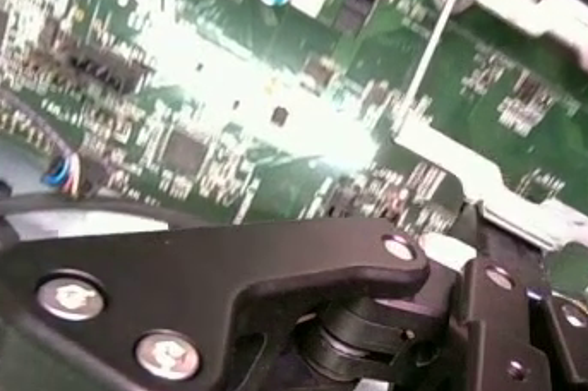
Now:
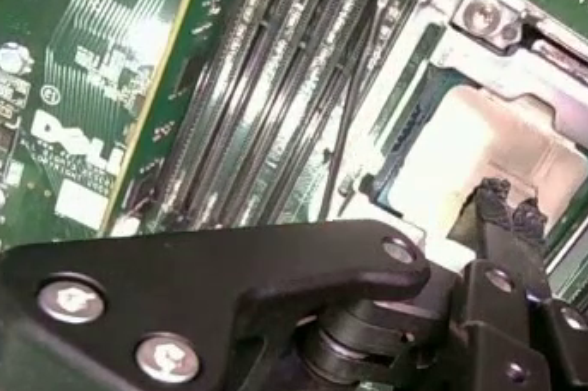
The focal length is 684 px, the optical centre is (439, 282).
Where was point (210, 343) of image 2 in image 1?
on the gripper
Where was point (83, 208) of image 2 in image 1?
out of view
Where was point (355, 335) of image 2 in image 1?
moved
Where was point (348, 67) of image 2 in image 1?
out of view
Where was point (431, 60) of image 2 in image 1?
out of view
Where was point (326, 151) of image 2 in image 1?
out of view
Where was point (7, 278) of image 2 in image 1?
on the gripper
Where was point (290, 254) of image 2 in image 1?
on the gripper
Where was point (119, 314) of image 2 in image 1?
on the gripper
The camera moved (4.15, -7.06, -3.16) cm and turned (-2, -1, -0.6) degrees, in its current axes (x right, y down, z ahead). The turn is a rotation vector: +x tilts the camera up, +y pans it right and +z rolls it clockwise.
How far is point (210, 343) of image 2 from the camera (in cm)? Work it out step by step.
In image 1: it moves with the camera, so can't triangulate
Depth ≈ 7.5 cm
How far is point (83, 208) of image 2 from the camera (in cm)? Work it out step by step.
In image 1: out of view, so can't triangulate
Depth ≈ 19.5 cm
